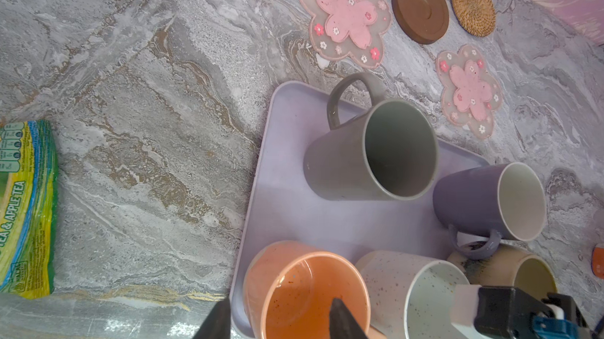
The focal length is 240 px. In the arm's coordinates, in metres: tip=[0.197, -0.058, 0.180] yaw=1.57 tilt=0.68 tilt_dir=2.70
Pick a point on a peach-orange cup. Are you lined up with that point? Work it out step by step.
Peach-orange cup: pixel (296, 277)
Going straight down, the gripper lands at: (223, 249)
Error right in the picture ~ 0.075 m
Error up in the picture ~ -0.029 m
Picture right, in the arm's axes = (cos(yaw), sin(yaw)) = (cos(1.57), sin(1.57)) = (0.001, 1.000)
Picture up, in the arm's axes = (-sin(yaw), cos(yaw)) = (-1.000, 0.001)
Move = error right * picture right + error up * picture up = 0.075 * (0.001, 1.000) + (-0.029) * (-1.000, 0.001) = (0.029, 0.075) m
Goal = tip + move = (0.197, -0.058) + (0.029, 0.075) = (0.226, 0.017) m
Distance to move = sqrt(0.029**2 + 0.075**2) = 0.080 m
Lined up (within 0.02 m)? 0.080 >= 0.02, so no
